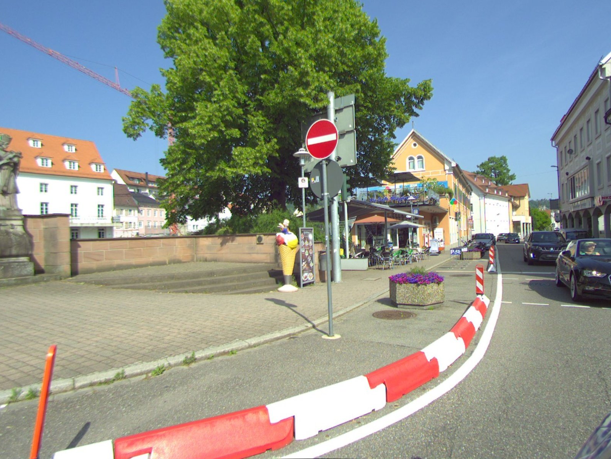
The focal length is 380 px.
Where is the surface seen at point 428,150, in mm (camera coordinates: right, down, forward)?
(13077, -8020, 39869)

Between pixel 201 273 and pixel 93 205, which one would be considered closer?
pixel 201 273

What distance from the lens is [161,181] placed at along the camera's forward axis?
55.6ft

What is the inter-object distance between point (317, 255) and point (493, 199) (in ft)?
242

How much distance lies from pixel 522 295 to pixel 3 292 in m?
11.3

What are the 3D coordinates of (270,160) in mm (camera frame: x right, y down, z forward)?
(-1361, -2619, 14869)

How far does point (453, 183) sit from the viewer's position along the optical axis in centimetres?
3872

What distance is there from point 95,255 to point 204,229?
4263 millimetres

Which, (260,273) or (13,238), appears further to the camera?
(260,273)

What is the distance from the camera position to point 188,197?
17.1 meters

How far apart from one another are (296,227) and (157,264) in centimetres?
486

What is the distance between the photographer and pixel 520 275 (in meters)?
12.9

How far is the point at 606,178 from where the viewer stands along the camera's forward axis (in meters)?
23.3

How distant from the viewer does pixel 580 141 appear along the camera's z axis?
29.6m

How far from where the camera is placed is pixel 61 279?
9501 millimetres

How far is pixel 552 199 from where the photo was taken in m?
38.7

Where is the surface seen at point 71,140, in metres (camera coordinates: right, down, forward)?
(-39.00, -14.22, 64.24)

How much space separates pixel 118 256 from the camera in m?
11.9

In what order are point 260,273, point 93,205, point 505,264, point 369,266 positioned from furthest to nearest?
point 93,205 → point 369,266 → point 505,264 → point 260,273

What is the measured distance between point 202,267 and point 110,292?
10.8 ft

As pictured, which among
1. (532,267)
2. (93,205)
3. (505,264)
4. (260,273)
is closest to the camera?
(260,273)

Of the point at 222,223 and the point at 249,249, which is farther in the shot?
the point at 222,223

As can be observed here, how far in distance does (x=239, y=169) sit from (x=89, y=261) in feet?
16.4
